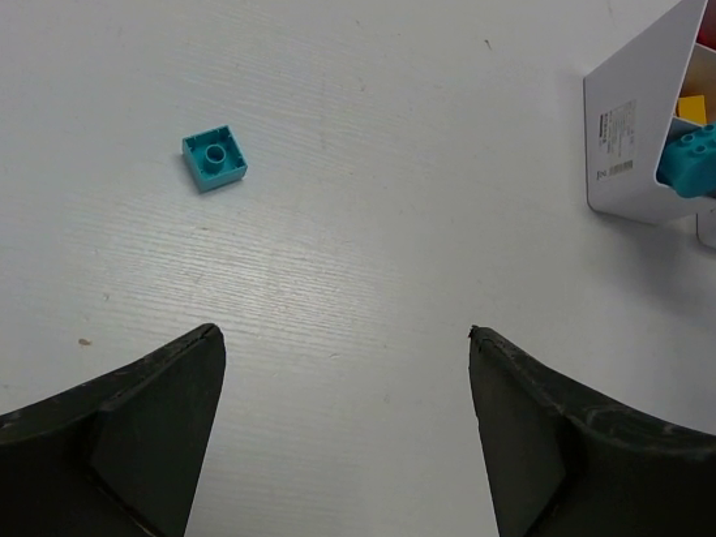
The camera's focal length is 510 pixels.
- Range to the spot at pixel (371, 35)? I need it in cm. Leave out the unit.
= 42.3
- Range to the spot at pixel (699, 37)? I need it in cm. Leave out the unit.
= 43.7
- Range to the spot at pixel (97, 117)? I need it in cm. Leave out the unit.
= 33.6
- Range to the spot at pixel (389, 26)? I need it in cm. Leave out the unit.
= 43.2
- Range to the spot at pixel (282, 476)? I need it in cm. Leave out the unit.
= 32.9
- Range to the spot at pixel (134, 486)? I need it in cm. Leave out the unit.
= 9.2
